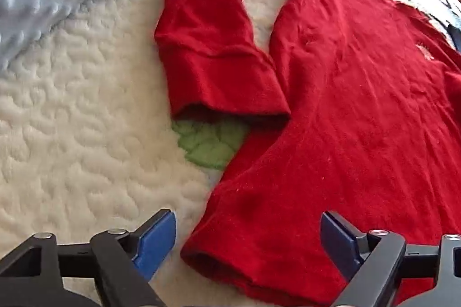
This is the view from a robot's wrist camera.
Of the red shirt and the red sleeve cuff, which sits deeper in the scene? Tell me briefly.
The more distant is the red shirt.
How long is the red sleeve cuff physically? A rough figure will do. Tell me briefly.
Probably 8 centimeters.
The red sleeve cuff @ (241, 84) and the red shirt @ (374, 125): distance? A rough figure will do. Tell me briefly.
Straight line: 14 centimeters.
